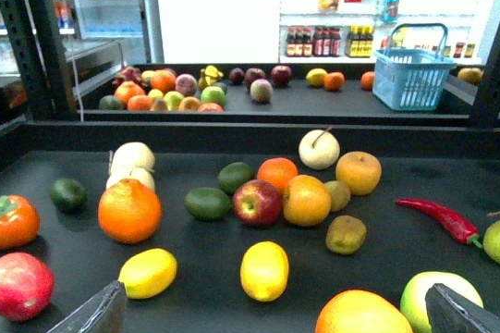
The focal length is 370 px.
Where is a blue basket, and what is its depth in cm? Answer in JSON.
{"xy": [408, 79], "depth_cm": 125.7}
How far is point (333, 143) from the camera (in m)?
0.855
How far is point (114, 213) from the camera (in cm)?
57.5
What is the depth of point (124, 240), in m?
0.596
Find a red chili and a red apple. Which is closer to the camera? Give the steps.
Red chili: at (453, 222), depth ≈ 63.6 cm
Red apple: at (16, 285), depth ≈ 43.0 cm
Depths: 43.0 < 63.6
Closer: red apple
